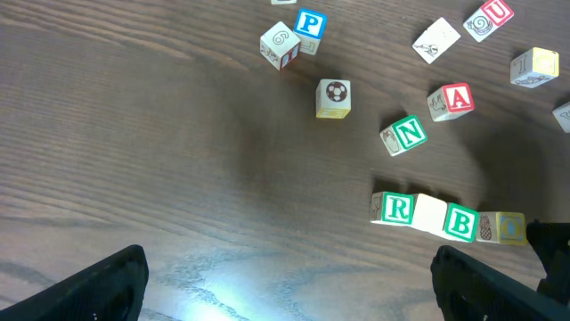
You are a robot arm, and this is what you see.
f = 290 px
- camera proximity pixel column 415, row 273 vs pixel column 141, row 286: Pixel column 141, row 286
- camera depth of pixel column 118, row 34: 309 mm
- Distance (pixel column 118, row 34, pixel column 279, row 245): 280 mm
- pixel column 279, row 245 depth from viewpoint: 282 mm
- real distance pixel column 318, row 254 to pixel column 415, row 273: 100 mm
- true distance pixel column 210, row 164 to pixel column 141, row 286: 202 mm
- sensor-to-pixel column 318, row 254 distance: 284 mm
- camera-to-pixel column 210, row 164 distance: 291 mm
